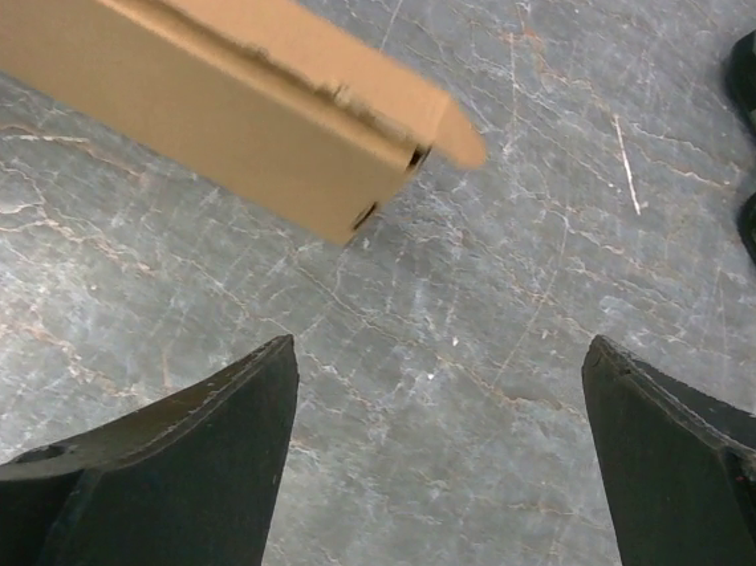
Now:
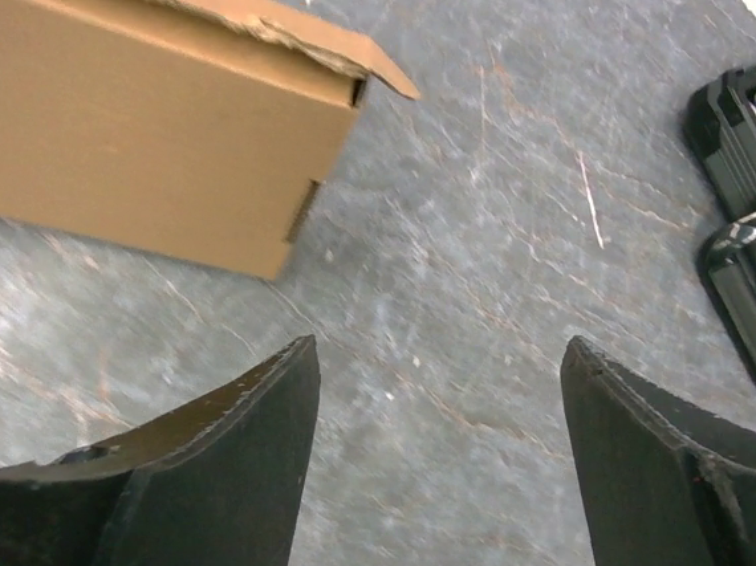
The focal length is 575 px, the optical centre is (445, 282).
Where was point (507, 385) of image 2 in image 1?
[544, 359]
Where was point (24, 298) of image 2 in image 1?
[91, 308]
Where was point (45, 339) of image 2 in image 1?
[113, 344]
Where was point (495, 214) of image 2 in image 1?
[528, 188]
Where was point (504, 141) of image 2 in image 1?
[536, 110]
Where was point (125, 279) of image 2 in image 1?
[177, 282]
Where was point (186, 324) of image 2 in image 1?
[236, 320]
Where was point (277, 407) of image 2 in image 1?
on the gripper
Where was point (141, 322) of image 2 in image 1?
[196, 322]
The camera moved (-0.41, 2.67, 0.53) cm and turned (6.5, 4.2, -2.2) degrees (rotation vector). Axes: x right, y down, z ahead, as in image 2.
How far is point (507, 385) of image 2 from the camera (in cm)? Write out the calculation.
Same point in image 1: (544, 359)
Lens distortion: small
With the camera's turn undone = (544, 359) rotated by (-6.5, -4.2, 2.2) degrees = (498, 429)
Parallax in y = 429 - 385 = 44 px
Pixels from centre = 429 - 282 = 147 px
Depth = (focal length * move down - pixels from centre * move ahead) / parallax = (575 * 2.67 - 147 * 0.53) / 44 = (1535.25 - 77.91) / 44 = 1457.34 / 44 = 33.1 cm
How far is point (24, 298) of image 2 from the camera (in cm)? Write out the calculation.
Same point in image 1: (91, 308)
Lens distortion: small
With the camera's turn undone = (91, 308) rotated by (-6.5, -4.2, 2.2) degrees = (24, 362)
Parallax in y = 362 - 298 = 64 px
Pixels from centre = 362 - 282 = 80 px
Depth = (focal length * move down - pixels from centre * move ahead) / parallax = (575 * 2.67 - 80 * 0.53) / 64 = (1535.25 - 42.4) / 64 = 1492.85 / 64 = 23.3 cm
